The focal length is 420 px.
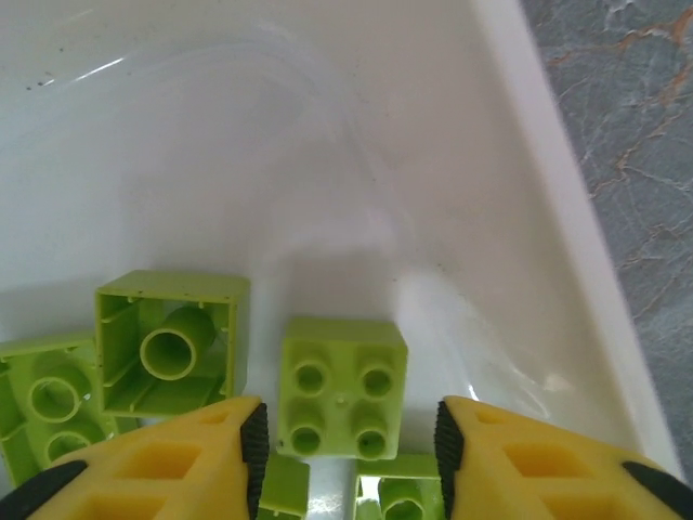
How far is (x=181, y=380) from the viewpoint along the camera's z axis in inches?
4.29

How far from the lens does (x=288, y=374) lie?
0.104m

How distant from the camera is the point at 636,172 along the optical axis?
12.3 centimetres

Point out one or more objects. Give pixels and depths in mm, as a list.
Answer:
- studded green brick (342, 385): 105 mm
- glossy white tub (563, 216): 125 mm

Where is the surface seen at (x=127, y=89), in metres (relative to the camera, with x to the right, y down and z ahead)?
(-0.056, -0.042, 0.105)

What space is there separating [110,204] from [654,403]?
0.582ft

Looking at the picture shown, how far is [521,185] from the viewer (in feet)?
0.401

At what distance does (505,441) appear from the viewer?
0.227 feet

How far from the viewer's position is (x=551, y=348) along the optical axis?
0.132 metres

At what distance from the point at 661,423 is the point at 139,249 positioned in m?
0.173

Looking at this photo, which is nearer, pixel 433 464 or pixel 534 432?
pixel 534 432

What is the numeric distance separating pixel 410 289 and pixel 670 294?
0.276 ft

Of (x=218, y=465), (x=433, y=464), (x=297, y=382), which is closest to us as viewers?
(x=218, y=465)

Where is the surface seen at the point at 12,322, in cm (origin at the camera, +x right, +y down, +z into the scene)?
(-9.2, 1.8, 11.4)

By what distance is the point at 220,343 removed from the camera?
0.112 m

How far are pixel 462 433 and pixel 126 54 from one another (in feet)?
0.384

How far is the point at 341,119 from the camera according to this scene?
10.9 cm

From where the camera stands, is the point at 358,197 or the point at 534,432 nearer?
the point at 534,432
